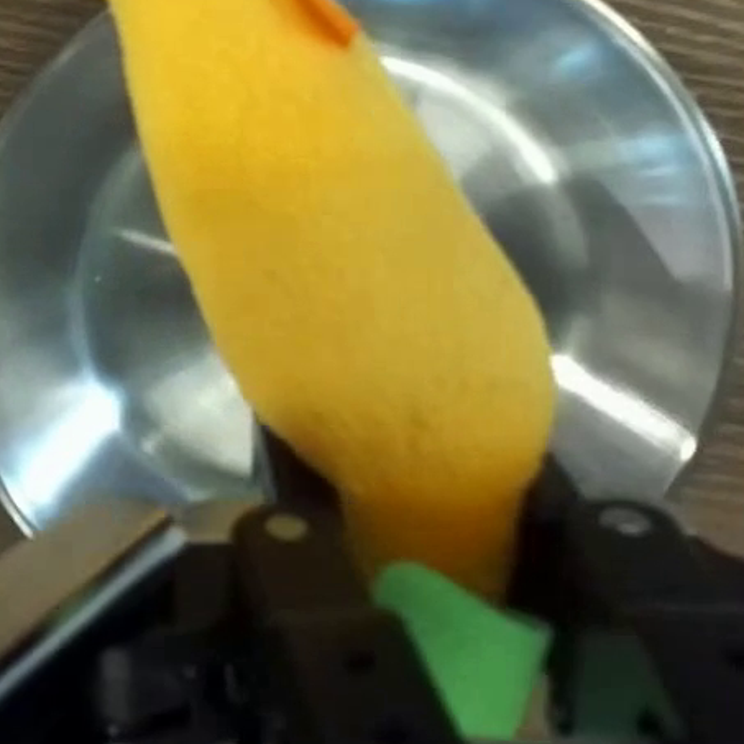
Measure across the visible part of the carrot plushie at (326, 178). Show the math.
Actual span: about 3.5 cm
Edges: (184, 271), (417, 120)
Span in the image = sqrt((417 - 184)^2 + (271 - 120)^2) = 278 px
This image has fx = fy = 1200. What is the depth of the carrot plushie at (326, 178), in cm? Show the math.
Depth = focal length * actual span / span in the image = 1200 * 3.5 / 278 = 15.1 cm
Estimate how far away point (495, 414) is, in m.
0.142
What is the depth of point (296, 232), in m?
0.147
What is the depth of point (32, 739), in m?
0.100
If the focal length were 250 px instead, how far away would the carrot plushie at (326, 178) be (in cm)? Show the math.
Depth = focal length * actual span / span in the image = 250 * 3.5 / 278 = 3.1 cm
